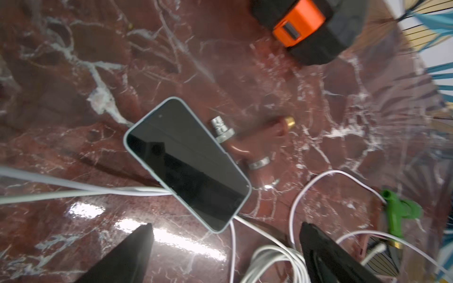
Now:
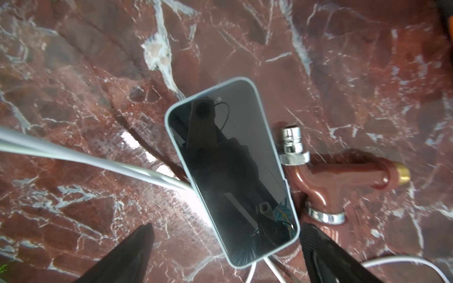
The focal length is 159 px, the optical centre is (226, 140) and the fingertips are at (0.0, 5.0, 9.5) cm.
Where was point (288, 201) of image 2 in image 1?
[235, 169]
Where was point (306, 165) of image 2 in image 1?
[234, 137]
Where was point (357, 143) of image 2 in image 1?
[262, 113]
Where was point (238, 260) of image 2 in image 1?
[219, 226]
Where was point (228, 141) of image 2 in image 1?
[178, 143]
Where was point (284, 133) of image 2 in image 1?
[212, 122]
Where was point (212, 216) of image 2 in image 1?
[188, 203]
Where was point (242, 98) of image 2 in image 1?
[176, 110]
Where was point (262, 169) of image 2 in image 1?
[209, 152]
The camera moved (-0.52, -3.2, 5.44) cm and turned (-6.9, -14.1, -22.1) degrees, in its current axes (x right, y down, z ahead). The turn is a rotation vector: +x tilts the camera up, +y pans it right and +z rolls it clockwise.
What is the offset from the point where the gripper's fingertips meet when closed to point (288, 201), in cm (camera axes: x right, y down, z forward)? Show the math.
Match in image 1: (235, 169)
Lens distortion: small
Corrected for the turn = (235, 169) rotated by (6.9, 14.1, 22.1) degrees = (266, 159)
Disparity in y = 159 − 201 = -42 px
Pixels from centre = 159 − 140 = 19 px
Depth = (focal length × move down − pixels from centre × move ahead) / disparity = (159 × (-3.2) − 19 × 5.44) / (-42) = (-508.8 − 103.36) / (-42) = -612.16 / (-42) = 14.6 cm
Right of the camera ≈ 5.7 cm
Down from the camera ≈ 5.3 cm
Offset = (right, down, depth) − fingertips = (5.7, 5.3, 14.6) − (0.0, 5.0, 9.5) = (5.7, 0.3, 5.1) cm
Would closing now pinch that exact spot? no
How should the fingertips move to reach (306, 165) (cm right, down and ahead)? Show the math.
Match in image 1: (234, 137)
Lens distortion: small
Corrected for the turn = (234, 137) rotated by (6.9, 14.1, 22.1) degrees = (278, 129)
Disparity in y = 129 − 165 = -36 px
Pixels from centre = 129 − 140 = -11 px
Depth = (focal length × move down − pixels from centre × move ahead) / disparity = (159 × (-3.2) − (-11) × 5.44) / (-36) = (-508.8 − (-59.84)) / (-36) = -448.96 / (-36) = 12.5 cm
Right of the camera ≈ 6.3 cm
Down from the camera ≈ 1.8 cm
Offset = (right, down, depth) − fingertips = (6.3, 1.8, 12.5) − (0.0, 5.0, 9.5) = (6.3, -3.2, 3.0) cm
Would closing now pinch that exact spot? no
